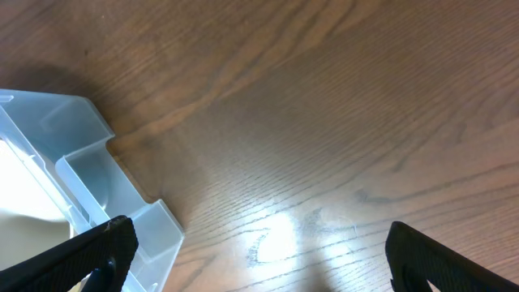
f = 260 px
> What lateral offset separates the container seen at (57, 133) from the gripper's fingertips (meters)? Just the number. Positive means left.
0.214
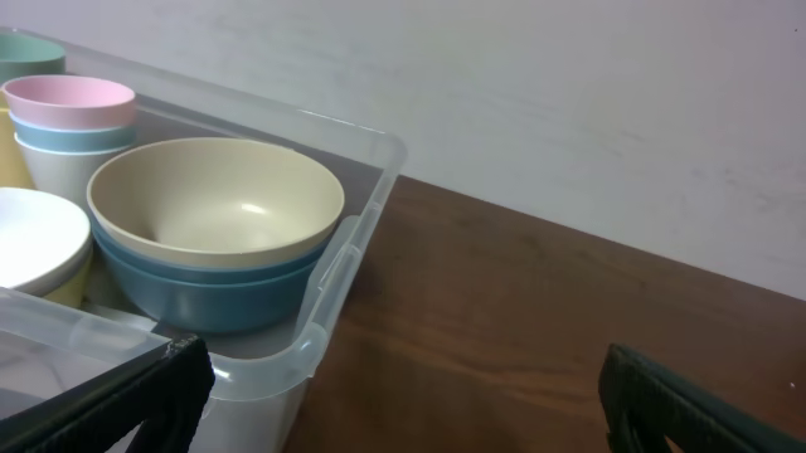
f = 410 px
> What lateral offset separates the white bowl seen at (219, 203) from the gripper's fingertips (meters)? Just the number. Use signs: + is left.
0.162
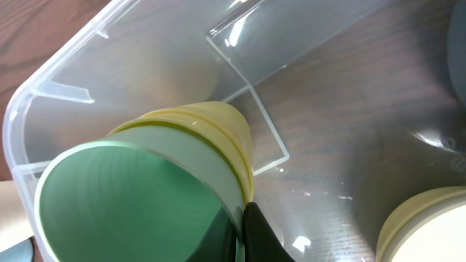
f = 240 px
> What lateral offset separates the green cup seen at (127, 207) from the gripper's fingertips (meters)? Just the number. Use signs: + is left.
0.056
